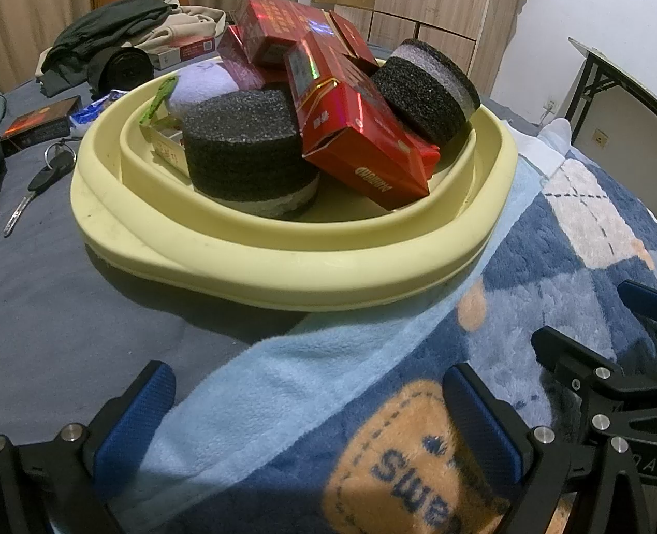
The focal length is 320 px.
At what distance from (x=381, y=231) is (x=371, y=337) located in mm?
37

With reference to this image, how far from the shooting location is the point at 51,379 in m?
0.083

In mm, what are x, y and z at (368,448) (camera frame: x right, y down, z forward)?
(13, 55, 85)

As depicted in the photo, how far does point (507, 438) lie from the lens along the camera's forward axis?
0.064 m

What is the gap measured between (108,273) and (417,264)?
128 mm

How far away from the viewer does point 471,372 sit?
94mm

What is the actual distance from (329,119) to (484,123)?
13.1 centimetres

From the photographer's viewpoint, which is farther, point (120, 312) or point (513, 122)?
point (513, 122)

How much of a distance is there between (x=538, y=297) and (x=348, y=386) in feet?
0.343

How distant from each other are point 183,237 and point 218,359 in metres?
0.044

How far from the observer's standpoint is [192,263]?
3.51 inches

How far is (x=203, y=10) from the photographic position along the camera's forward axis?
1.274 ft

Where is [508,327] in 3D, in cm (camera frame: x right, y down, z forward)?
(7.7, 2.5, 11.9)

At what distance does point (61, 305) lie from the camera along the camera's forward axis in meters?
0.104

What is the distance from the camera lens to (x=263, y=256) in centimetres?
8.9

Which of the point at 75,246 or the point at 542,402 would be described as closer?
the point at 542,402

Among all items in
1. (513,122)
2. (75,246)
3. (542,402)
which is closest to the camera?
(542,402)

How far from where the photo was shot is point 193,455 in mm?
74

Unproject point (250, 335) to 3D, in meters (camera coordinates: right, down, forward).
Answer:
(-0.028, 0.025, 0.111)

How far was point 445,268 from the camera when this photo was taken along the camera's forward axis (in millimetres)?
100

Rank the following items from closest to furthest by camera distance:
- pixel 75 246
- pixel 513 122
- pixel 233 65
pixel 75 246
pixel 233 65
pixel 513 122

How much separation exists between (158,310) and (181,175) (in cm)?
8.6
